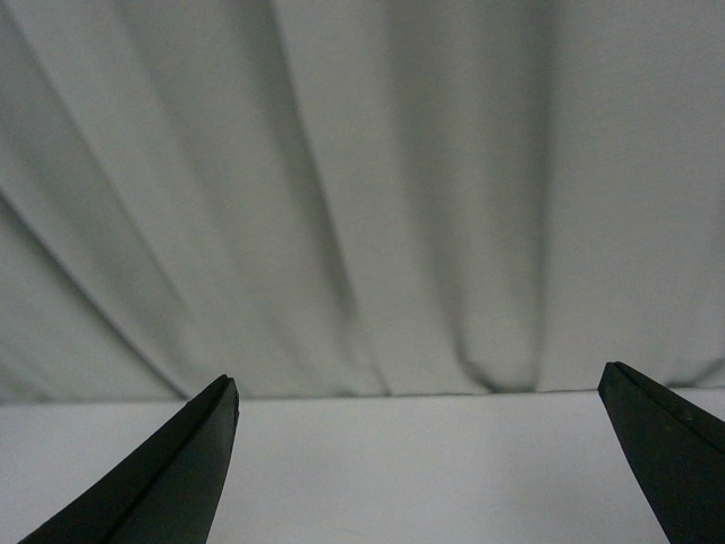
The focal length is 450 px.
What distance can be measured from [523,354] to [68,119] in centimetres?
34.4

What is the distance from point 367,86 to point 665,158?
14.8 centimetres

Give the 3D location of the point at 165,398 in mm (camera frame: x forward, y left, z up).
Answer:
(465, 204, -125)

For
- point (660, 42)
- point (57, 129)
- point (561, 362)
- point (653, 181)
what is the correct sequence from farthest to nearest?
1. point (561, 362)
2. point (57, 129)
3. point (653, 181)
4. point (660, 42)

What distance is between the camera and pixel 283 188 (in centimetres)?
27.8

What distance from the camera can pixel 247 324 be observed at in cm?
35.4

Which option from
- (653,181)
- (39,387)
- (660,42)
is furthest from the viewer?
(39,387)

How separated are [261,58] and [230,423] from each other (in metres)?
0.201

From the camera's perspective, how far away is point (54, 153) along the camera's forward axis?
282 mm

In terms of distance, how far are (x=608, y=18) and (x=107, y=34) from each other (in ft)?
0.753

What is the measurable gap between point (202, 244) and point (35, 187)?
116mm

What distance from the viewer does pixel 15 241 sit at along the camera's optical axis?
0.339 m

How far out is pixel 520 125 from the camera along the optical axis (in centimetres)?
23.8

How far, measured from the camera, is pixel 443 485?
34.1cm

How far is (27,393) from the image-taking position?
49.2 cm

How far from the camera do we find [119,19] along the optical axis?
8.48 inches

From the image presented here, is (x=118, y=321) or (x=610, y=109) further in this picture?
(x=118, y=321)

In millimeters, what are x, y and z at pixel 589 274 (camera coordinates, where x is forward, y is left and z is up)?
(269, -136, 2)

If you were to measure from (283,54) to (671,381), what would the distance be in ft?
1.175

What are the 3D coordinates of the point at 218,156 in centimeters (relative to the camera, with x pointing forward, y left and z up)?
(26.2, 8.4, 7.0)

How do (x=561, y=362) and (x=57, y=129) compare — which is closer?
(x=57, y=129)

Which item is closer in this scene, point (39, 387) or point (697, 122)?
point (697, 122)

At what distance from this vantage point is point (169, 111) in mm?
244
